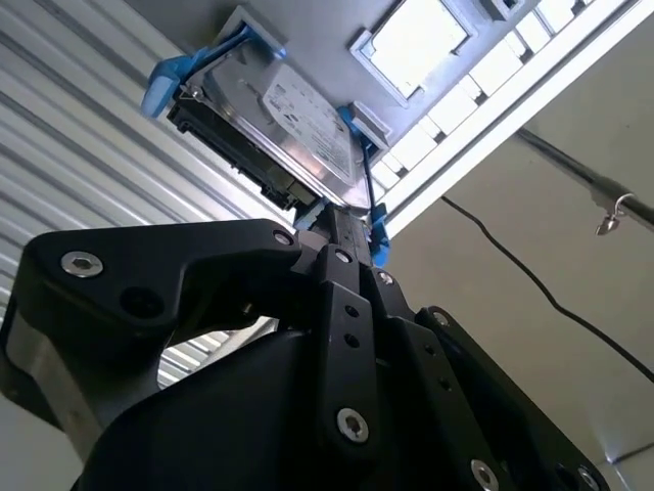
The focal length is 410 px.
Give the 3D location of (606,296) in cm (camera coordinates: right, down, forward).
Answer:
(104.5, 19.5, 148.9)

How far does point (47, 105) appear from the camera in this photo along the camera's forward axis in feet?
1.00

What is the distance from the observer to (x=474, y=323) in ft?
5.21

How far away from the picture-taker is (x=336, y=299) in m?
0.10

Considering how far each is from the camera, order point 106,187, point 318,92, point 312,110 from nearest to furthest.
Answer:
point 312,110
point 318,92
point 106,187

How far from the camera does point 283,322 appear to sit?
11.7cm

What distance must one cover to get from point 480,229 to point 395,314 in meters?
1.30

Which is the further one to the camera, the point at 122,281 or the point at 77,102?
the point at 77,102

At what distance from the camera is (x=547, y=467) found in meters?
0.07

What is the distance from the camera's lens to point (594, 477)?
3.03 inches

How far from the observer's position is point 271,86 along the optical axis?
0.703 feet

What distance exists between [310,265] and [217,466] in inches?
2.74

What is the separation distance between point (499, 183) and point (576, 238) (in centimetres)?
37.9

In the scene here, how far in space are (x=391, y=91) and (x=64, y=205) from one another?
0.954 ft

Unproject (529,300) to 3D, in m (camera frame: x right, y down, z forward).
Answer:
(0.775, 0.214, 1.525)

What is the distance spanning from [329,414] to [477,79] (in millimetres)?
301

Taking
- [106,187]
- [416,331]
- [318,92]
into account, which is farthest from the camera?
[106,187]

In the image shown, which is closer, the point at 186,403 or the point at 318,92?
the point at 186,403

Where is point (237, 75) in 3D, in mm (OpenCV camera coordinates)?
(-41, -79, 190)

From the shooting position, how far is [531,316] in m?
1.57

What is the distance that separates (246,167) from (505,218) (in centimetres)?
126.2

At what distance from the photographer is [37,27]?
10.91 inches

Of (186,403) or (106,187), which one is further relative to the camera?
(106,187)
